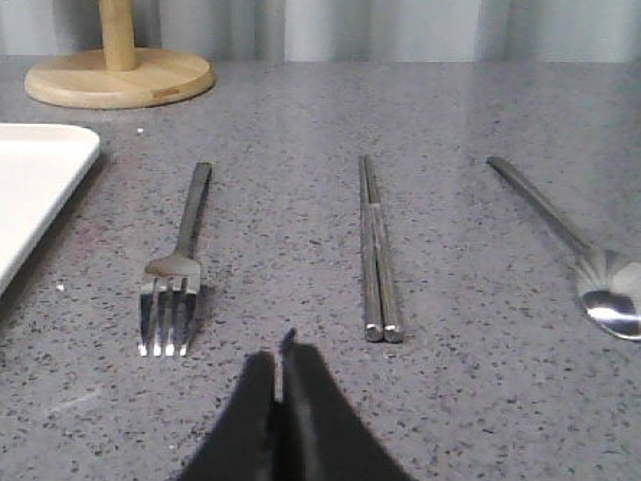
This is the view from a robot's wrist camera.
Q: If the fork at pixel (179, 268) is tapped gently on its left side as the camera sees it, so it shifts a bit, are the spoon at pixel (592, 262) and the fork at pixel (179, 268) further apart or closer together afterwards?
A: Closer together
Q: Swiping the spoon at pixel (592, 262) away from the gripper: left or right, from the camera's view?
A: Right
